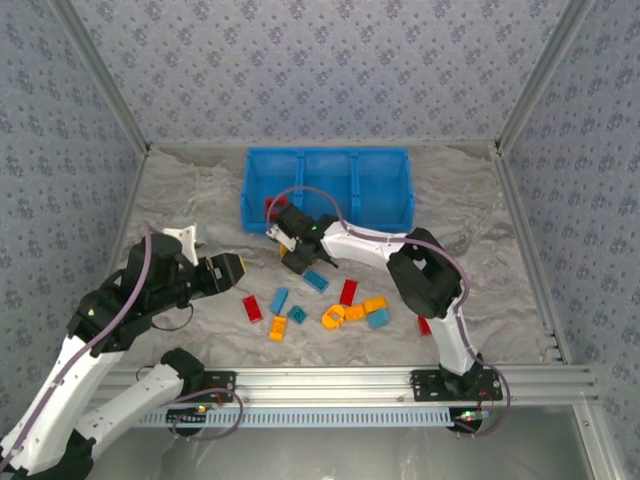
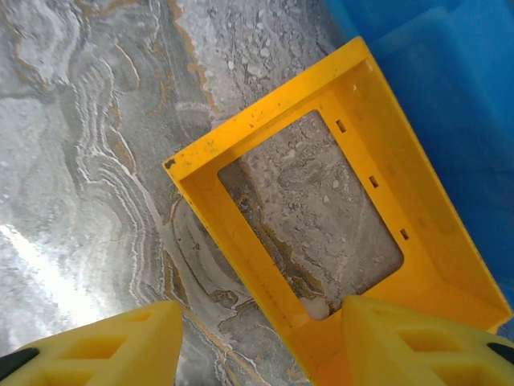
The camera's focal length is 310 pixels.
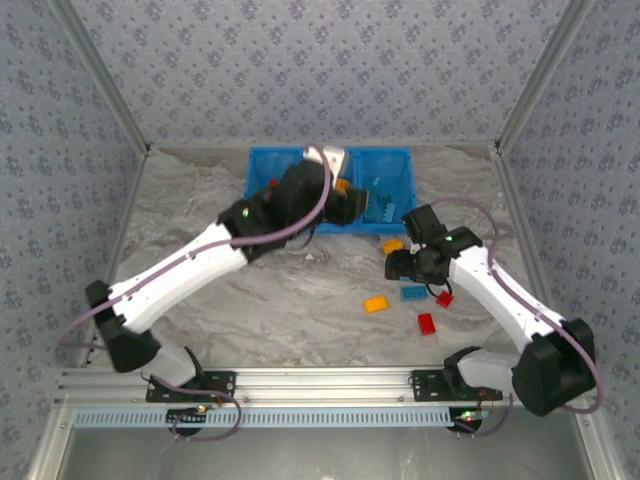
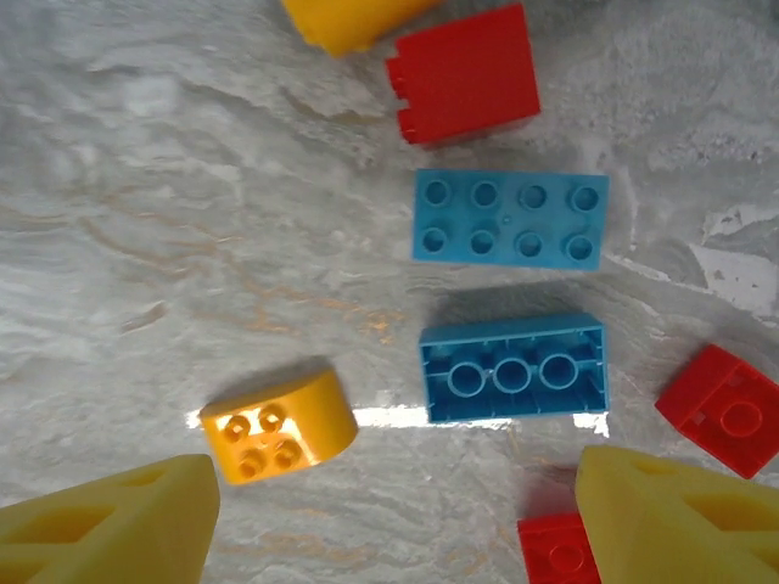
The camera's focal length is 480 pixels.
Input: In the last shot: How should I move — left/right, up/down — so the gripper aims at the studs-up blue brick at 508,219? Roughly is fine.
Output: The planar move that aligns the end effector with the studs-up blue brick at 508,219 is 4 centimetres right and 3 centimetres up.
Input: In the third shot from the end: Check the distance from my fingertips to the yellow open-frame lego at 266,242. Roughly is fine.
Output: Straight-line range from the fingertips to the yellow open-frame lego at 266,242: 3 centimetres.
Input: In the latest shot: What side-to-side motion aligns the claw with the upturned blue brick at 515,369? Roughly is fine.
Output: I need to move sideways to line up with the upturned blue brick at 515,369, and the move is 4 centimetres right.
